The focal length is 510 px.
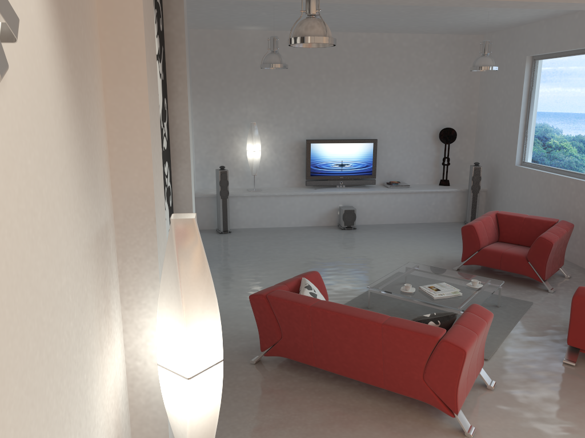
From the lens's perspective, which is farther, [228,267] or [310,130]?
[310,130]

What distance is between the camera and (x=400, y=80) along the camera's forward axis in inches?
379

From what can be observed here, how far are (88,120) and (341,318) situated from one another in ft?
7.85

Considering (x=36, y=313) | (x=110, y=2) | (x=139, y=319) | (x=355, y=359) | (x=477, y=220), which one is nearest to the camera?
(x=36, y=313)

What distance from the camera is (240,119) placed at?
9388 millimetres

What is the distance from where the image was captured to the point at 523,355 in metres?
4.68

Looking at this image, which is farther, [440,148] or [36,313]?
[440,148]

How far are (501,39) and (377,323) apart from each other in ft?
24.2

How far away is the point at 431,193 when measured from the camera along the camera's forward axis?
31.4ft

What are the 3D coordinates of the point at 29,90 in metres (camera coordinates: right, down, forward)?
(-0.75, -0.37, 1.44)

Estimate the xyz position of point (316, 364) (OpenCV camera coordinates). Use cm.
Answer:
(20, 119, 412)

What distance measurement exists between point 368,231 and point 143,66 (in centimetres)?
710

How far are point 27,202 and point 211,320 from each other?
1152 millimetres

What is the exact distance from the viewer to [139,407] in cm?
272

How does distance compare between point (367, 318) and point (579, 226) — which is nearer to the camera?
point (367, 318)

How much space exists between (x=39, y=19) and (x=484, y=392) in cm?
397

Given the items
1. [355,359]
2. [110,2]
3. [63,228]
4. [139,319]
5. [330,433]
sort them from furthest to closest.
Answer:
[355,359] → [330,433] → [139,319] → [110,2] → [63,228]

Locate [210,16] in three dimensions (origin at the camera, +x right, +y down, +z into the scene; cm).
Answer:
(-122, -302, 754)

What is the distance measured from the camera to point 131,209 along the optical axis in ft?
8.13

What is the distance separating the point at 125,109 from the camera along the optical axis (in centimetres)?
237

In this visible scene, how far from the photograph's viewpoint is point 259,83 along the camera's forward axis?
9.29 m

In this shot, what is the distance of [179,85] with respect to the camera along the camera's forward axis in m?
5.03

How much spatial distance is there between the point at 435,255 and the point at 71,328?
6.58 metres
